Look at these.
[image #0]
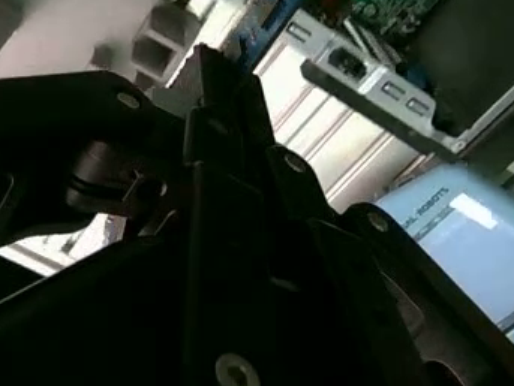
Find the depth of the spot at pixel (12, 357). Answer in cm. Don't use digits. Six centimetres.
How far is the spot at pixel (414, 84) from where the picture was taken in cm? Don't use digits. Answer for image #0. Thirty centimetres.
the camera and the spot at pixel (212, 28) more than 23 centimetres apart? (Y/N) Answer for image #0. Y.
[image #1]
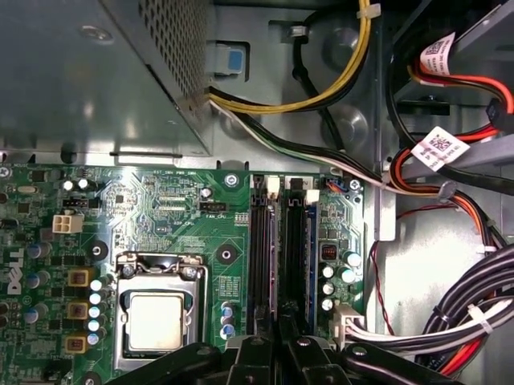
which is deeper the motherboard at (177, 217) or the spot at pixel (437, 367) The motherboard at (177, 217).
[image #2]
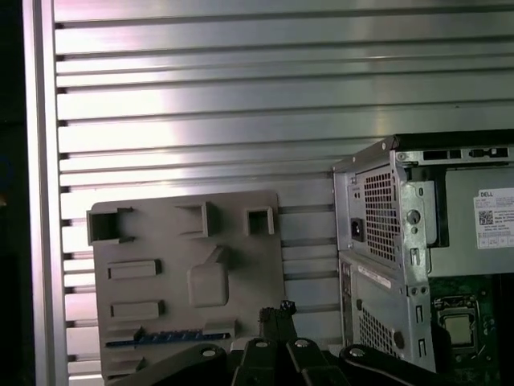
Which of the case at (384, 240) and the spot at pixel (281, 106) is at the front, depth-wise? The case at (384, 240).
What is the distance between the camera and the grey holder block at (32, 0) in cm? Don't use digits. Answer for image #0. Thirty-nine centimetres.
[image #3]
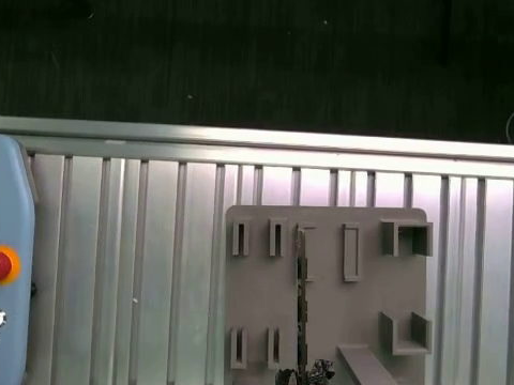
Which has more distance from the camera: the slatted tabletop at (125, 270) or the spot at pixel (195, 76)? The spot at pixel (195, 76).
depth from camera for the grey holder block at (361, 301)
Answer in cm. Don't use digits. Forty-three centimetres.
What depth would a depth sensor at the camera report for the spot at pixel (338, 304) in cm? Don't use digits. Forty-three centimetres.
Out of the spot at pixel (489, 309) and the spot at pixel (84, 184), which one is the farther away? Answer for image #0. The spot at pixel (489, 309).
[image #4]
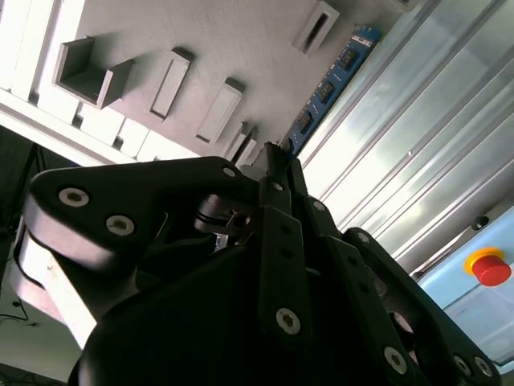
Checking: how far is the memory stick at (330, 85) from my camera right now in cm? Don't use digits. Fifteen centimetres.
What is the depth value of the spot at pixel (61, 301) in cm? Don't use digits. Seven centimetres.
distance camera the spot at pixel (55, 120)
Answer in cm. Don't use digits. Twenty-nine centimetres.
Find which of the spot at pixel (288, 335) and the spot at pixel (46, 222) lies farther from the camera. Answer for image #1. The spot at pixel (46, 222).
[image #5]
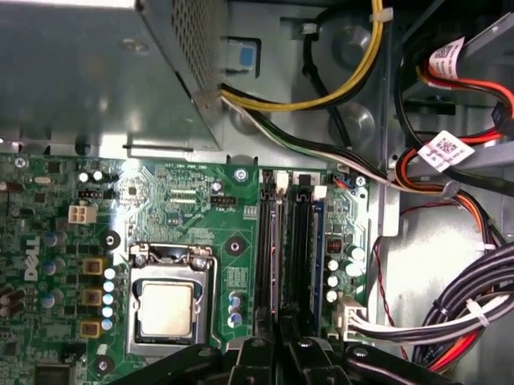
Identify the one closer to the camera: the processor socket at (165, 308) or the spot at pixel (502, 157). The spot at pixel (502, 157).
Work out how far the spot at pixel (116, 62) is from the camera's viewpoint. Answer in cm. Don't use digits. Seven centimetres.
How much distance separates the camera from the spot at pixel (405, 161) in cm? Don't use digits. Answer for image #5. Seventeen centimetres.
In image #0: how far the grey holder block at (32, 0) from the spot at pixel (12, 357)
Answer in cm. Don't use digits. Thirty-nine centimetres.
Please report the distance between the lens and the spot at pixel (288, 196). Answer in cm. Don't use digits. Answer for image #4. Twelve centimetres.
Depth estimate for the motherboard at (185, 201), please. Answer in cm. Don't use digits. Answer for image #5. Nineteen centimetres.
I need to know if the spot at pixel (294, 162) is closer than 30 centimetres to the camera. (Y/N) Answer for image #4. Y.
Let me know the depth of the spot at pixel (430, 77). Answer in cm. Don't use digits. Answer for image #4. Twenty-six centimetres.
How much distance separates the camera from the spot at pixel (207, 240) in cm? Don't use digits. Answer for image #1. Nineteen centimetres.
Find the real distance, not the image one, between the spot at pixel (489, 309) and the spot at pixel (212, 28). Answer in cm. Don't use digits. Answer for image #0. Thirty-seven centimetres.
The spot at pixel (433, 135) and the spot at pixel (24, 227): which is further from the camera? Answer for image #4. The spot at pixel (433, 135).
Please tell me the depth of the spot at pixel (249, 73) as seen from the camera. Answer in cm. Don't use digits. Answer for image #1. Twenty centimetres.
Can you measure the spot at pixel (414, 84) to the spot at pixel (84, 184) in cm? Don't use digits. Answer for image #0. Twenty-two centimetres.
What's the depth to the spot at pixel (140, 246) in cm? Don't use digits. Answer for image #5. Nineteen centimetres.
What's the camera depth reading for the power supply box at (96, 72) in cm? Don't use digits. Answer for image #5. Eight centimetres.
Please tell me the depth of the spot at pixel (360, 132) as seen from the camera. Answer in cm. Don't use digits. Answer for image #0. Forty-nine centimetres.
